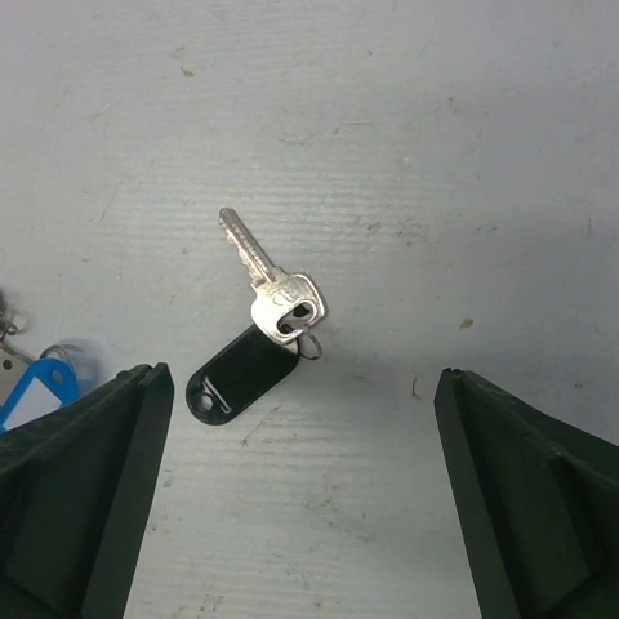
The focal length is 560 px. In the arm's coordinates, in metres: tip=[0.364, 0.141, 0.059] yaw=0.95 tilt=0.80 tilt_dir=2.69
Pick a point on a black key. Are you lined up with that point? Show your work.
Black key: at (254, 361)
Spot straight below the gripper: (329, 347)
Error right in the picture ≈ -0.026 m
Error up in the picture ≈ -0.006 m
Picture right, in the arm's axes = (cos(yaw), sin(yaw)) = (cos(0.95), sin(0.95)) = (0.582, 0.813)
Picture up, in the arm's axes = (-sin(yaw), cos(yaw)) = (-0.813, 0.582)
Move = error right × picture right + error up × picture up = -0.026 × (0.582, 0.813) + (-0.006) × (-0.813, 0.582) = (-0.010, -0.025) m
Target = tip + move = (0.364, 0.141) + (-0.010, -0.025) = (0.354, 0.116) m
Length of the move = √((-0.010)² + (-0.025)²) = 0.027 m
Lined up (within 0.02 m)? 0.027 ≥ 0.02, so no
